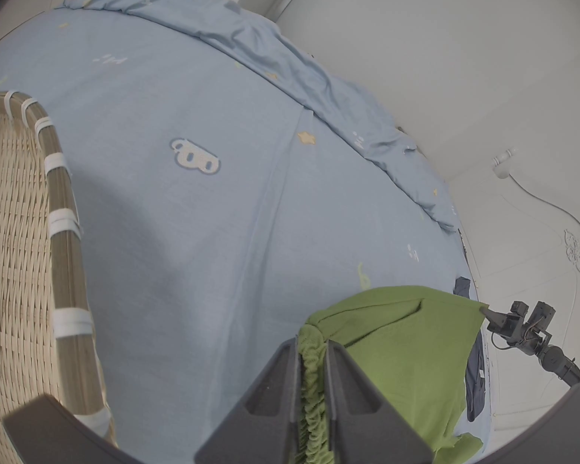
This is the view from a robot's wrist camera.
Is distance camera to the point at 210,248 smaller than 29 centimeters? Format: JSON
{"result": true}
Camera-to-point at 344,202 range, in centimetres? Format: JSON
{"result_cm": 27.5}
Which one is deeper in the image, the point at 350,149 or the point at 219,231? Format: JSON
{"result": "point at 350,149"}
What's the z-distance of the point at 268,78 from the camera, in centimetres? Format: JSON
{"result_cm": 32.9}
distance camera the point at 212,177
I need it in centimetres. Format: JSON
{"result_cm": 17.0}
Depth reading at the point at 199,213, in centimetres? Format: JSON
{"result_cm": 15.0}
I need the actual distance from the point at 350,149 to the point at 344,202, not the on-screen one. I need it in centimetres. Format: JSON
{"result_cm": 18.8}
